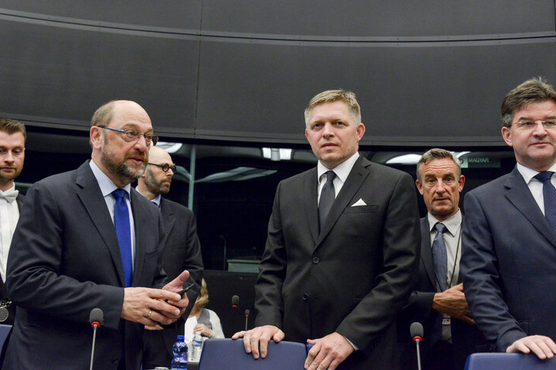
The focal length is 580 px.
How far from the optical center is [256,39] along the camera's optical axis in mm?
5317

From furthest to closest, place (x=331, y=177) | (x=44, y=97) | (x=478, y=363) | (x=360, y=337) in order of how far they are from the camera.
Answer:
1. (x=44, y=97)
2. (x=331, y=177)
3. (x=360, y=337)
4. (x=478, y=363)

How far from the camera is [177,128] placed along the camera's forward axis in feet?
16.9

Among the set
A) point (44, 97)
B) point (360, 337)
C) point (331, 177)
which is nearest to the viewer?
point (360, 337)

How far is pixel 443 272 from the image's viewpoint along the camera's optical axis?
2.79 m

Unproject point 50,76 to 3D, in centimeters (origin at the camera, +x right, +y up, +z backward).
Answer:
(-199, 95, -501)

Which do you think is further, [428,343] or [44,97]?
[44,97]

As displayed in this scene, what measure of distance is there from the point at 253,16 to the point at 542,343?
4.33m

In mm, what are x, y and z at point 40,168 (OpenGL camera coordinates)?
(-2062, 146, -4967)

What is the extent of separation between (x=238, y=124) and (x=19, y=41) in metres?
2.04

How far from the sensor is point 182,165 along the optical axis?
16.9 feet

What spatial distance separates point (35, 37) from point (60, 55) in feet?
0.85

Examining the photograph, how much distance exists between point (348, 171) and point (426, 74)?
3.22m

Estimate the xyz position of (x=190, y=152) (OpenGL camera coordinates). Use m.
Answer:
(-0.79, 0.29, -5.19)

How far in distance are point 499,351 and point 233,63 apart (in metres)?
3.96

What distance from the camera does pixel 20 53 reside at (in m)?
4.98

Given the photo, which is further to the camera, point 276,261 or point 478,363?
point 276,261

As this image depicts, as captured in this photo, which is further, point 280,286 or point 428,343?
point 428,343

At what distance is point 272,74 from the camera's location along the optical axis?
528 centimetres

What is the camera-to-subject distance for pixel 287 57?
5.30 meters

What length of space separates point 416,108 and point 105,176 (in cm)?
364

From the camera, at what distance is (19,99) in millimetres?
4910

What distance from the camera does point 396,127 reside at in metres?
5.12
